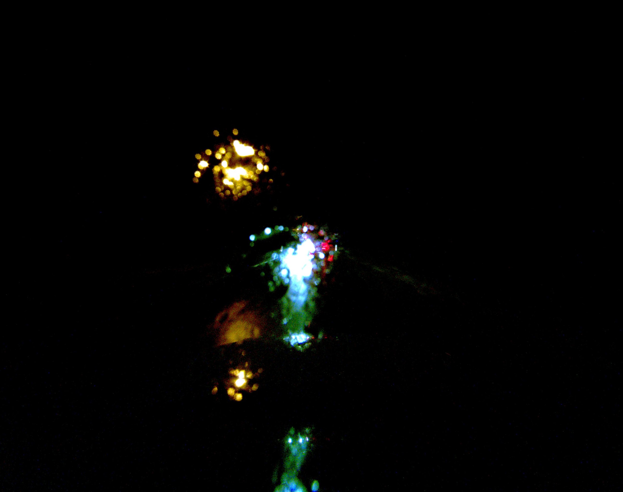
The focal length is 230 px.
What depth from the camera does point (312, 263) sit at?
998 inches

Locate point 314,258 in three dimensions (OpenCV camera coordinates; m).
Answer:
(-0.11, 1.50, 25.34)

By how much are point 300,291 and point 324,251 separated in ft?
58.6

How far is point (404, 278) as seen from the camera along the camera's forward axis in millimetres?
9394

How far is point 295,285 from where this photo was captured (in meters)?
8.78

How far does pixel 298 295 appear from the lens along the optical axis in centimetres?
699

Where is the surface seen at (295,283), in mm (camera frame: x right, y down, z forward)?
(-792, 1503, 9028)

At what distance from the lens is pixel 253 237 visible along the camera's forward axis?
174ft

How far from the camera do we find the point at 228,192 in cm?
1555

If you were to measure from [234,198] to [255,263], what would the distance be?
3900 centimetres

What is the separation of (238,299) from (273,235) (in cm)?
3412

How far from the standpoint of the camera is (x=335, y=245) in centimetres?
4048

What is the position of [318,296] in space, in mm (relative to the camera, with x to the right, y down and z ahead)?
(81, 1522, 6952)

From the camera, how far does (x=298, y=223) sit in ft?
235

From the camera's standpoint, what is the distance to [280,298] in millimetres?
6823
